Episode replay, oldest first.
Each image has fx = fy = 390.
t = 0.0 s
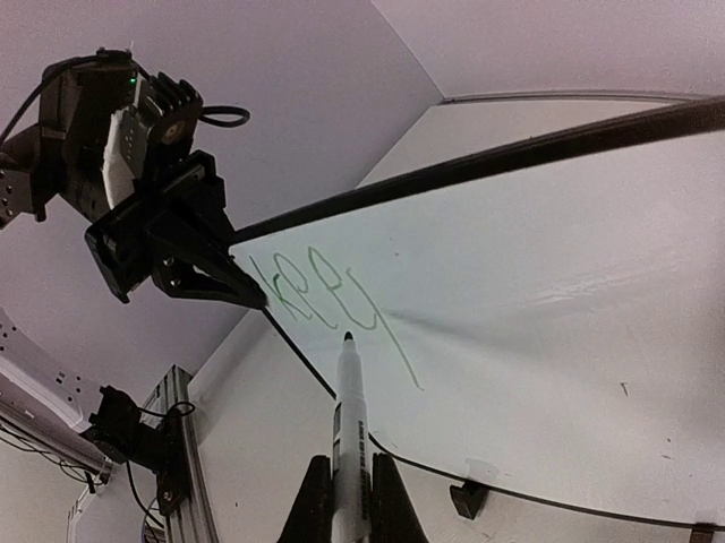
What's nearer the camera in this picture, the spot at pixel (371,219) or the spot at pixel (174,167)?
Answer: the spot at pixel (371,219)
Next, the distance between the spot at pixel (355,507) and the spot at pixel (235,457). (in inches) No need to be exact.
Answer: 17 inches
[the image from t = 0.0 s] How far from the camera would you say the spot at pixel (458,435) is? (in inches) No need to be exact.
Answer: 8 inches
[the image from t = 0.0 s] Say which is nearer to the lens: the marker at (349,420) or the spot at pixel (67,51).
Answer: the marker at (349,420)
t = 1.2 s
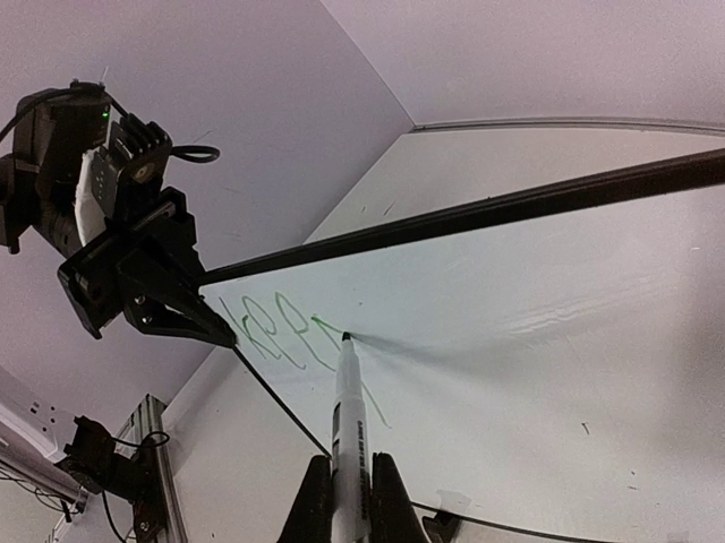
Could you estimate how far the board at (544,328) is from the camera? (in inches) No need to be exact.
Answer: 4 inches
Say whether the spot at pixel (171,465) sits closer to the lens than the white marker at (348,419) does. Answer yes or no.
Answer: no
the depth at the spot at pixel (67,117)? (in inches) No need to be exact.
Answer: 8 inches
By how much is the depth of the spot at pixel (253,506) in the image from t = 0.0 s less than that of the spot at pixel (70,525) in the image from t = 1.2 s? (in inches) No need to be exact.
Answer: 8 inches
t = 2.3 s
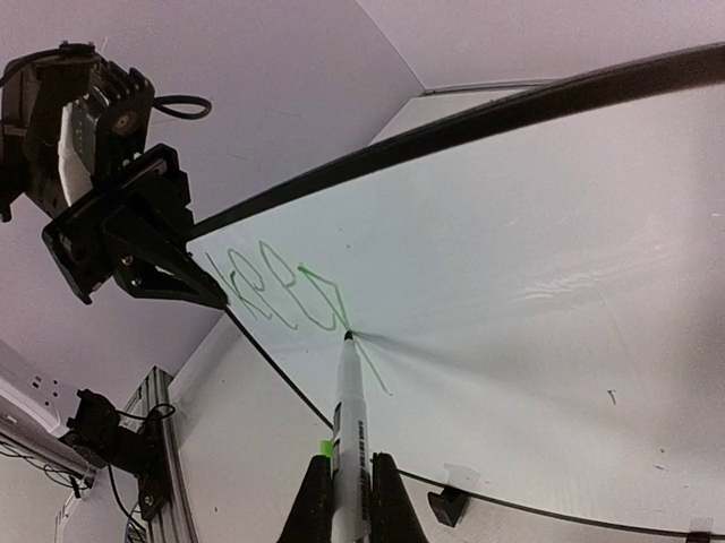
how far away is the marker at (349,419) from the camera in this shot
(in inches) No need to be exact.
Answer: 4 inches
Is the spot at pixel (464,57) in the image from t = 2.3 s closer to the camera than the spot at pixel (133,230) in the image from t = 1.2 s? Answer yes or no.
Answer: no
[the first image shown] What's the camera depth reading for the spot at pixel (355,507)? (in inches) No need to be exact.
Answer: 3 inches
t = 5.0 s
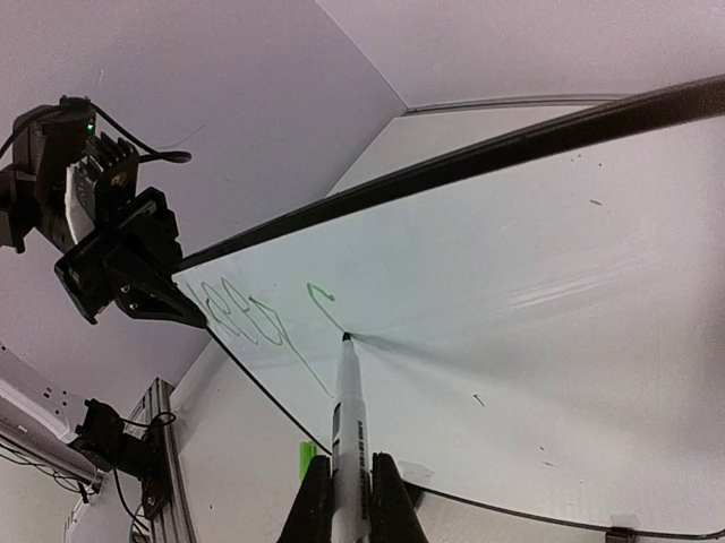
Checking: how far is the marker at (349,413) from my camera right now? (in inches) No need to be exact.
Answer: 4 inches
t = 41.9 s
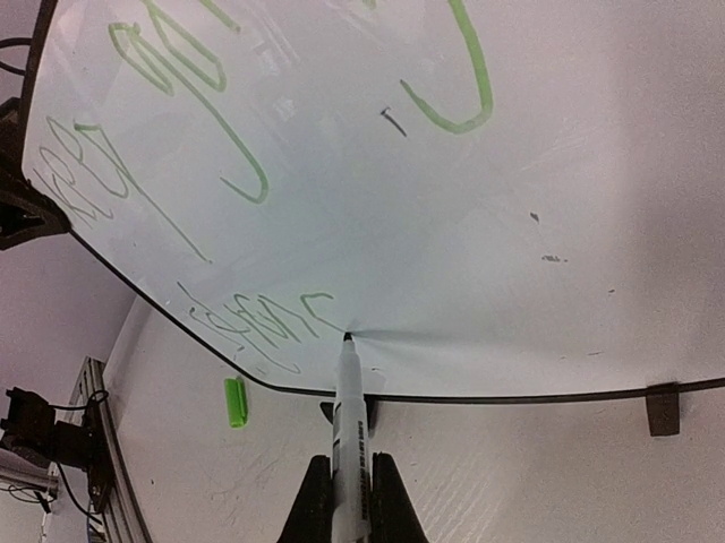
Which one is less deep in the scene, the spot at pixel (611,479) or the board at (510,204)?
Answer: the board at (510,204)
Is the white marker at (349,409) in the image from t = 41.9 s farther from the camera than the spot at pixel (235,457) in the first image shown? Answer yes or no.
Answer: no
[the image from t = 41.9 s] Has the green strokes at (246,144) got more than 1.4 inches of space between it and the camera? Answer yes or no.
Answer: yes
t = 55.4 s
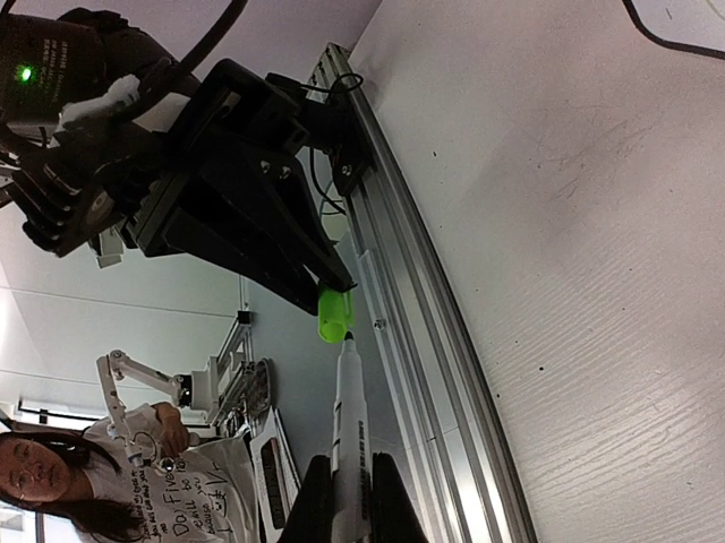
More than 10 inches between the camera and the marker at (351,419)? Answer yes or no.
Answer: no
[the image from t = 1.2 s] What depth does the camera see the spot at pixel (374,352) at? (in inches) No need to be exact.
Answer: 6 inches
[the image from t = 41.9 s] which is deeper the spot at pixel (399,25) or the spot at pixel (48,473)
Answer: the spot at pixel (48,473)
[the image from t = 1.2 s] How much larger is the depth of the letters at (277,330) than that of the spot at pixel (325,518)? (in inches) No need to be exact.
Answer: 4 inches
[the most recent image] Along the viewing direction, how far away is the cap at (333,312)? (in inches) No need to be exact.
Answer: 6 inches
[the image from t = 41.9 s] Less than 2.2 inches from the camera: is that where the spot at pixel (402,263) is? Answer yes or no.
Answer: no
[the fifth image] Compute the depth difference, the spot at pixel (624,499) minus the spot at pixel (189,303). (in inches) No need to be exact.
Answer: -3 inches
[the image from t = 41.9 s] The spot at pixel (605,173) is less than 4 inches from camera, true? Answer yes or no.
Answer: yes
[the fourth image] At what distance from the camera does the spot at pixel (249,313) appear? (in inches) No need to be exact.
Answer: 7 inches
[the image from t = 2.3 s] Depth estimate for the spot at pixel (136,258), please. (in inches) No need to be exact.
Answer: 8 inches
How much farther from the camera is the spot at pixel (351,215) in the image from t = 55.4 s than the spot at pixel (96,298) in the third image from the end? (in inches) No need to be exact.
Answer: 9 inches
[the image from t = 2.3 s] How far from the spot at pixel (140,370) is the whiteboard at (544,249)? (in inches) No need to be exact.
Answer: 29 inches
